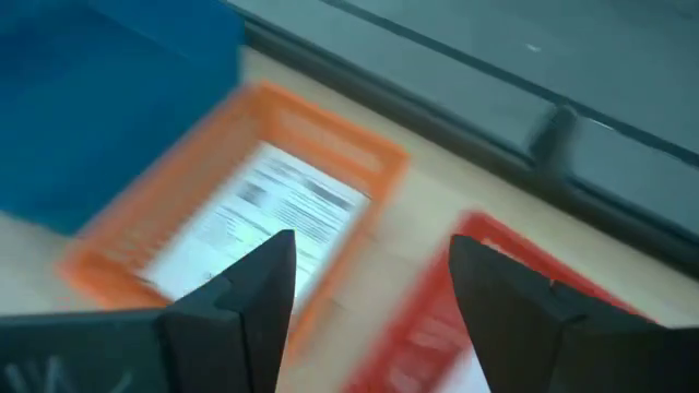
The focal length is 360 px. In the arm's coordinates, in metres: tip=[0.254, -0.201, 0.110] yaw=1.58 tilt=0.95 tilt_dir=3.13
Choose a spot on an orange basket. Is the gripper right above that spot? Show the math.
Orange basket: pixel (329, 143)
Spot straight below the gripper: (361, 336)
Offset right in the image ≈ -0.022 m
Offset up in the image ≈ 0.113 m
Image right, in the arm's axes = (cos(yaw), sin(yaw)) = (cos(1.58), sin(1.58)) = (-0.009, 1.000)
Image up, in the arm's axes = (-sin(yaw), cos(yaw)) = (-1.000, -0.009)
Move = offset right × image right + offset up × image up = -0.022 × (-0.009, 1.000) + 0.113 × (-1.000, -0.009) = (-0.113, -0.023) m
New position = tip + move = (0.254, -0.201) + (-0.113, -0.023) = (0.141, -0.224) m
Length of the move = √((-0.113)² + (-0.023)²) = 0.115 m
Lined up (within 0.02 m)? 0.115 ≥ 0.02, so no
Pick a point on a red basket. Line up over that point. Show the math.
Red basket: pixel (513, 234)
Spot straight below the gripper: (361, 336)
Offset right in the image ≈ 0.078 m
Offset up in the image ≈ 0.041 m
Image right, in the arm's axes = (cos(yaw), sin(yaw)) = (cos(1.58), sin(1.58)) = (-0.009, 1.000)
Image up, in the arm's axes = (-sin(yaw), cos(yaw)) = (-1.000, -0.009)
Move = offset right × image right + offset up × image up = 0.078 × (-0.009, 1.000) + 0.041 × (-1.000, -0.009) = (-0.042, 0.078) m
New position = tip + move = (0.254, -0.201) + (-0.042, 0.078) = (0.212, -0.123) m
Length of the move = √((-0.042)² + 0.078²) = 0.089 m
Lined up to begin with (within 0.02 m)? 0.089 ≥ 0.02, so no
